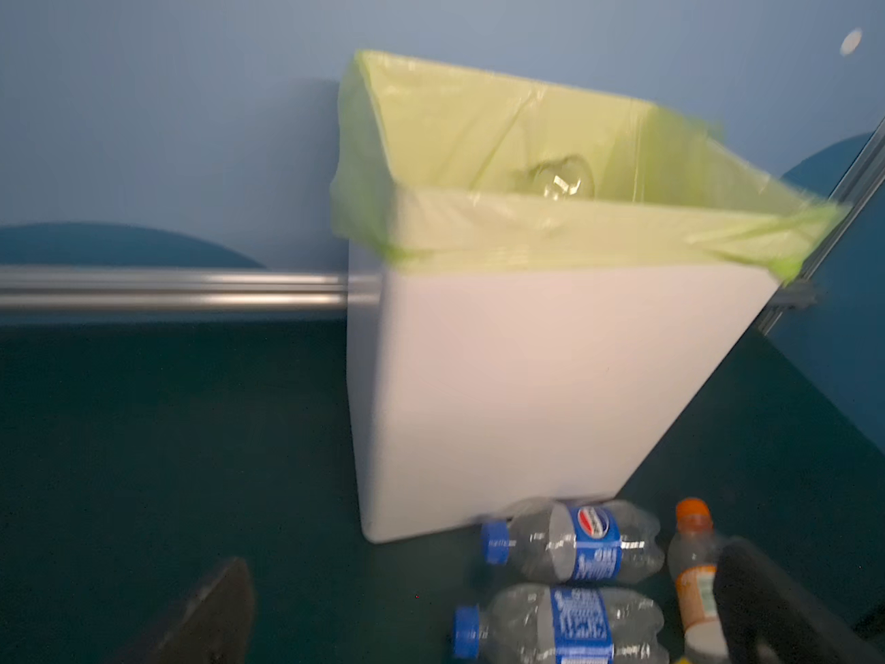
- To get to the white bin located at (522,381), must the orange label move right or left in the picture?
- Left.
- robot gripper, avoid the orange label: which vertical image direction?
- Up.
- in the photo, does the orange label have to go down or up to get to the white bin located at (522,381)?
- Up.
